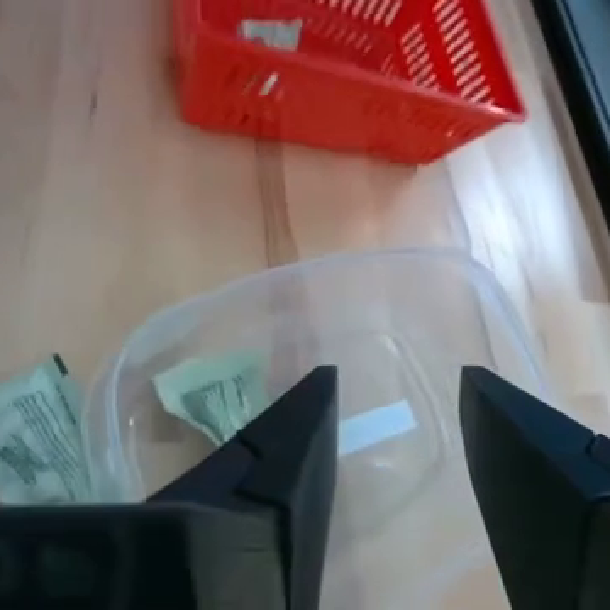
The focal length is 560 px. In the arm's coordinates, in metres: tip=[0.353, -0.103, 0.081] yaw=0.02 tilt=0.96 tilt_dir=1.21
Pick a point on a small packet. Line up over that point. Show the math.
Small packet: at (210, 390)
Where the gripper would land: (259, 478)
Offset right in the image ≈ -0.023 m
Offset up in the image ≈ 0.021 m
Image right, in the arm's axes = (cos(yaw), sin(yaw)) = (cos(0.02), sin(0.02)) = (1.000, 0.020)
Image up, in the arm's axes = (-sin(yaw), cos(yaw)) = (-0.020, 1.000)
Move = offset right × image right + offset up × image up = -0.023 × (1.000, 0.020) + 0.021 × (-0.020, 1.000) = (-0.023, 0.021) m
Target = tip + move = (0.353, -0.103) + (-0.023, 0.021) = (0.330, -0.082) m
Length of the move = √((-0.023)² + 0.021²) = 0.031 m
Lined up before the move (within 0.02 m)? 0.031 ≥ 0.02, so no
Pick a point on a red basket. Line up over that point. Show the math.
Red basket: at (390, 87)
Where the gripper would land: (259, 478)
Offset right in the image ≈ 0.019 m
Offset up in the image ≈ 0.134 m
Image right, in the arm's axes = (cos(yaw), sin(yaw)) = (cos(0.02), sin(0.02)) = (1.000, 0.020)
Image up, in the arm's axes = (-sin(yaw), cos(yaw)) = (-0.020, 1.000)
Move = offset right × image right + offset up × image up = 0.019 × (1.000, 0.020) + 0.134 × (-0.020, 1.000) = (0.016, 0.134) m
Target = tip + move = (0.353, -0.103) + (0.016, 0.134) = (0.369, 0.031) m
Length of the move = √(0.016² + 0.134²) = 0.135 m
Lined up before the move (within 0.02 m)? 0.135 ≥ 0.02, so no
